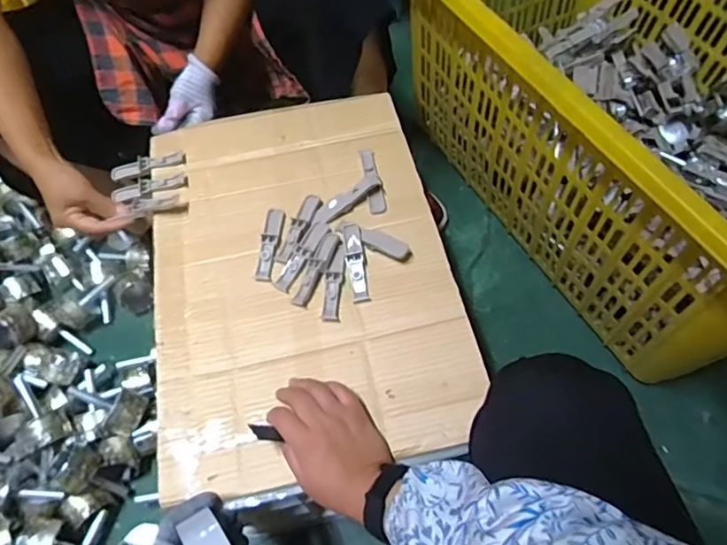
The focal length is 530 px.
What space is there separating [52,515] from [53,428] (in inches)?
4.63

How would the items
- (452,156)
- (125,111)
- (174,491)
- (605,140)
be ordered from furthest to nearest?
(452,156) → (125,111) → (605,140) → (174,491)

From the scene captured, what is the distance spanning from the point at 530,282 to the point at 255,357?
21.81 inches

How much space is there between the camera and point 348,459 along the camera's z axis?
486mm

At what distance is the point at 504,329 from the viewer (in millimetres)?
894

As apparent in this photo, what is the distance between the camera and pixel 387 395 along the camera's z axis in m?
0.553

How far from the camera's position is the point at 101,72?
0.803 meters

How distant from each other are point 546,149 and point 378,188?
0.265 meters

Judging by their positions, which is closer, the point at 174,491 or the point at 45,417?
the point at 174,491

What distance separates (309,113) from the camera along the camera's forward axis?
0.758 meters

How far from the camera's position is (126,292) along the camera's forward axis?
0.903 metres

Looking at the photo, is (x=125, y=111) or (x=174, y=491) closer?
(x=174, y=491)

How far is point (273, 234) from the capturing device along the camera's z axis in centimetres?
64.2

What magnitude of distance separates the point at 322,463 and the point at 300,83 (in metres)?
0.609

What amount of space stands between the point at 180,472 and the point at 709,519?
719 mm

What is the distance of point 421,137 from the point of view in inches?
43.21

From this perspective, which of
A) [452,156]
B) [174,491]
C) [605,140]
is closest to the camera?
[174,491]

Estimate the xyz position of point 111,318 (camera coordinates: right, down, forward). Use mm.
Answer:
(-446, 82, 932)

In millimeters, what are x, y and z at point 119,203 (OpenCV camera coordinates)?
(-308, -87, 667)

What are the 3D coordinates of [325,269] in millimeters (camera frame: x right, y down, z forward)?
(-44, -4, 616)

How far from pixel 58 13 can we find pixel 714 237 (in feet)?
3.227

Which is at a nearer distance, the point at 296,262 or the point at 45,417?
the point at 296,262

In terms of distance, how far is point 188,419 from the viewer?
545mm
